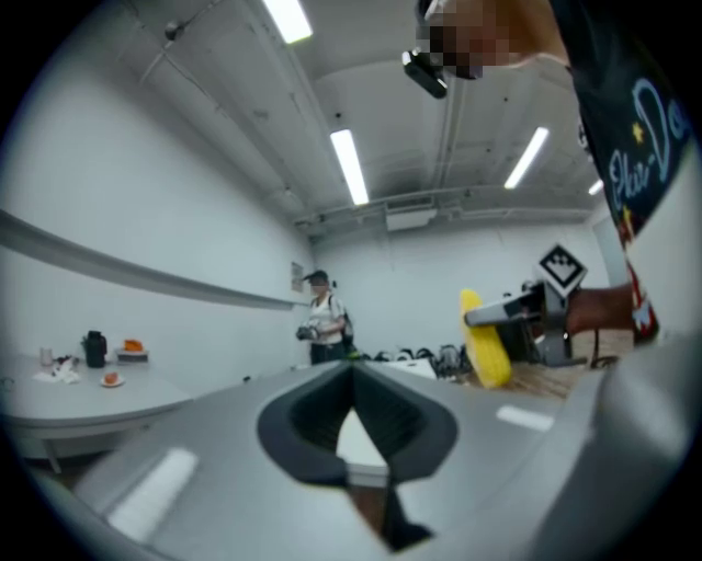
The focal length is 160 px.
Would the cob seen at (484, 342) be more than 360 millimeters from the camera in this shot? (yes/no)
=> no
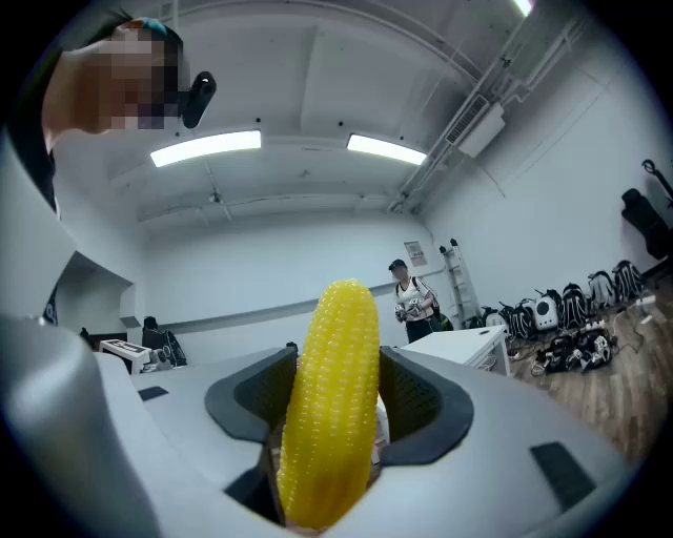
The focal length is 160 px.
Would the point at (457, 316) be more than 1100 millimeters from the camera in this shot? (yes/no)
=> yes
